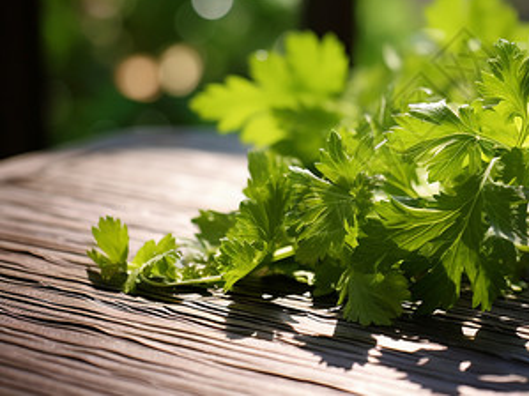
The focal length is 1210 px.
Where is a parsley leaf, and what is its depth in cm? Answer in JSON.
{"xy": [282, 96], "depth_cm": 63.2}
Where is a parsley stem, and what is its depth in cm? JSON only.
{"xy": [183, 281], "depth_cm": 51.9}
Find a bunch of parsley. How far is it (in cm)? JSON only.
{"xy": [402, 172], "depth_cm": 51.9}
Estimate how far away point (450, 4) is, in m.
0.655
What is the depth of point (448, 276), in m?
0.482
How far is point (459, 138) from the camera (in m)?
0.491
